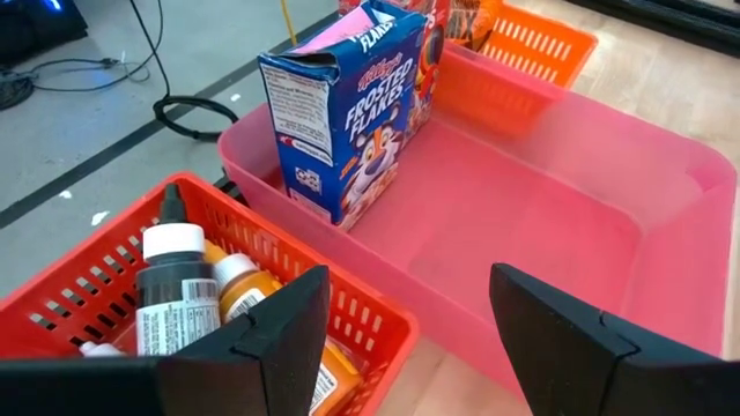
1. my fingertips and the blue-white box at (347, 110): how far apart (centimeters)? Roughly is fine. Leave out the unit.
9
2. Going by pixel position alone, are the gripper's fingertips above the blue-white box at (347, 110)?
no
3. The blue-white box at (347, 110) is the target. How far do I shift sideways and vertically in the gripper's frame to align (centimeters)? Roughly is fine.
2 to the left, 4 up
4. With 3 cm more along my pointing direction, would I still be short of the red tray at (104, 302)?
yes
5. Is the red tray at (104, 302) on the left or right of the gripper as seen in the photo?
left
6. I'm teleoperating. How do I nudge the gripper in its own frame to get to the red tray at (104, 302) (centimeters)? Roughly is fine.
15 to the left, 5 down, 6 forward
